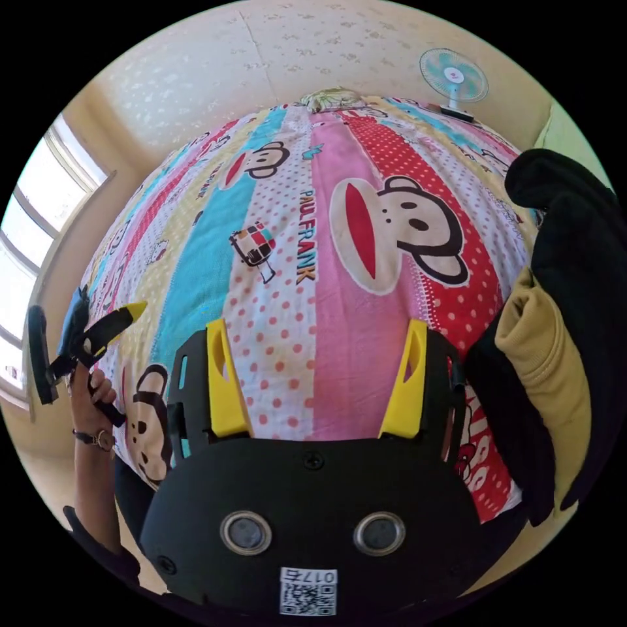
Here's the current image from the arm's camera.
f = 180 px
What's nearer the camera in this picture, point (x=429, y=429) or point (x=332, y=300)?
point (x=429, y=429)
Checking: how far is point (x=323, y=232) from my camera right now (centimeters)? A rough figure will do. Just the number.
20
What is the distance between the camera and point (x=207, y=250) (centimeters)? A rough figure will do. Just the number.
23
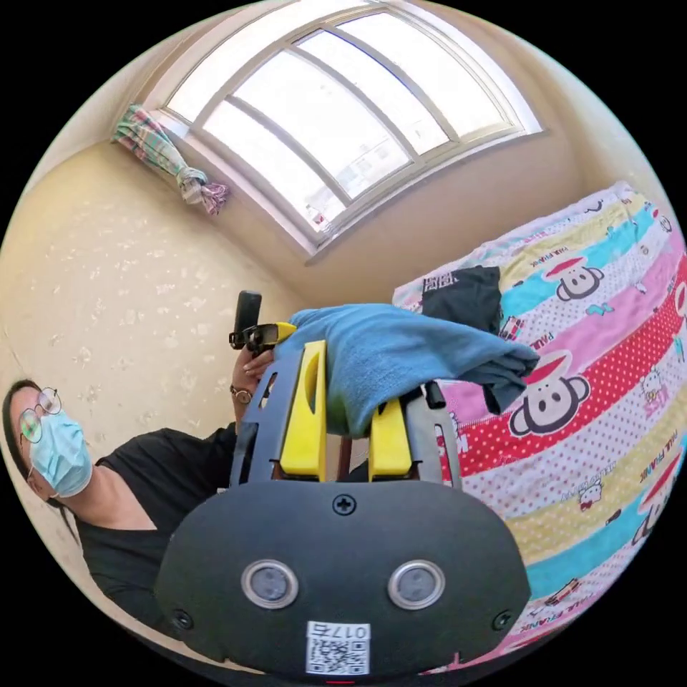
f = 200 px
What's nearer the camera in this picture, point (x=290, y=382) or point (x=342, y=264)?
point (x=290, y=382)
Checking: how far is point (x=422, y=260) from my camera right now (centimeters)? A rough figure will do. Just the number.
109
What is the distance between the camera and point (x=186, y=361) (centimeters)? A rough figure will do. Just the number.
67
